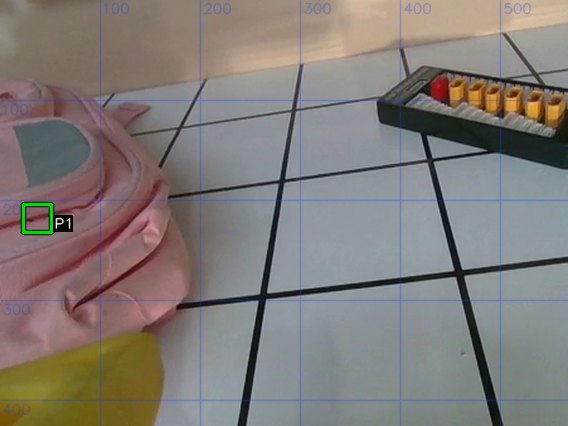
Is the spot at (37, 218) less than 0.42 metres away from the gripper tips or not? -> Yes
